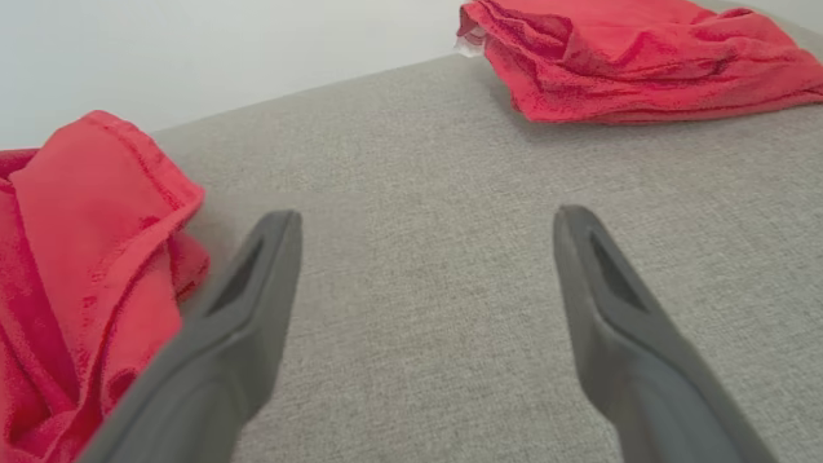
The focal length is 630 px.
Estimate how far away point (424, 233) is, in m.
0.284
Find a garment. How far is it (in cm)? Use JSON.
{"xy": [606, 53], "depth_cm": 29.7}
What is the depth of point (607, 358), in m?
0.084
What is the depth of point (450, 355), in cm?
22.8
